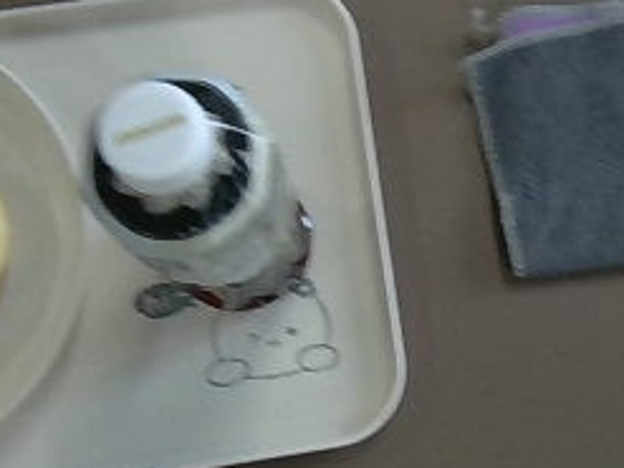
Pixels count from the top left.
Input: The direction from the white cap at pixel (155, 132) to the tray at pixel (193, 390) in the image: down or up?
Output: down
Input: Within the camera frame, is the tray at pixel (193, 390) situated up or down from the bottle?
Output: down
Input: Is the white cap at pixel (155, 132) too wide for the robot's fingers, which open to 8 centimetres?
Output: no
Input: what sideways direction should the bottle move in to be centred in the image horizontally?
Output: right
